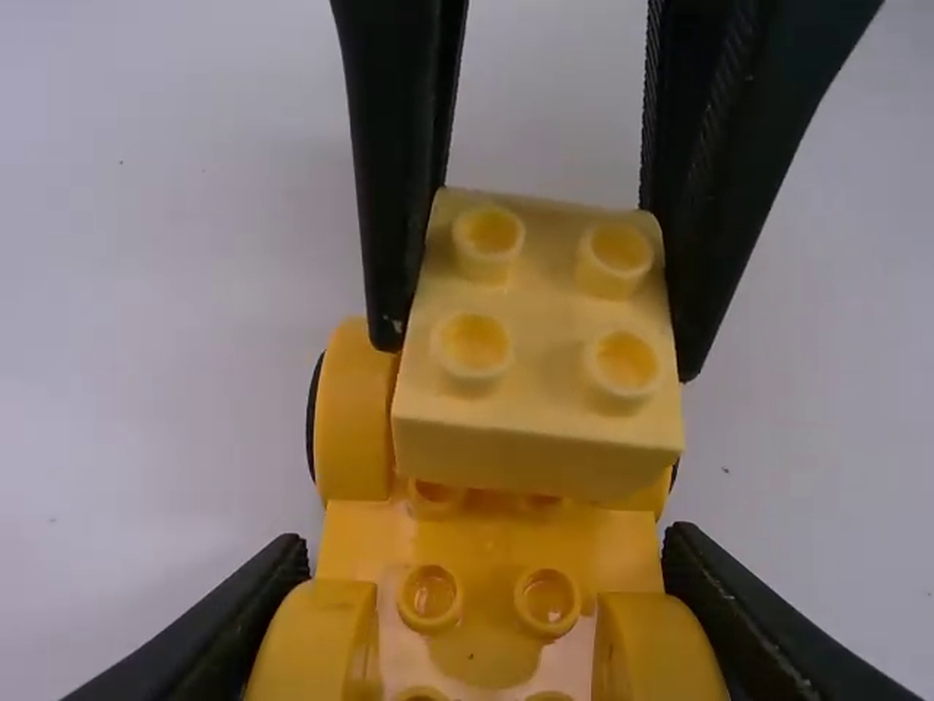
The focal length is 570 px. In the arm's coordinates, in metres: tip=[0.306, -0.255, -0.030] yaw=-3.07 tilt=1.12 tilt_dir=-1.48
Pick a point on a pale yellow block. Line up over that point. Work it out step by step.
Pale yellow block: pixel (540, 396)
Going straight down, the gripper lands at: (482, 562)
Offset right in the image ≈ 0.008 m
Offset up in the image ≈ 0.005 m
Image right, in the arm's axes = (cos(yaw), sin(yaw)) = (cos(-3.07), sin(-3.07)) = (-0.997, -0.072)
Image up, in the arm's axes = (-sin(yaw), cos(yaw)) = (0.072, -0.997)
Move = offset right · image right + offset up · image up = 0.008 · (-0.997, -0.072) + 0.005 · (0.072, -0.997) = (-0.008, -0.006) m
Goal = tip + move = (0.306, -0.255) + (-0.008, -0.006) = (0.298, -0.261) m
Distance to move = √((-0.008)² + (-0.006)²) = 0.010 m
Lined up before the move (within 0.02 m)? 0.010 < 0.02, so yes
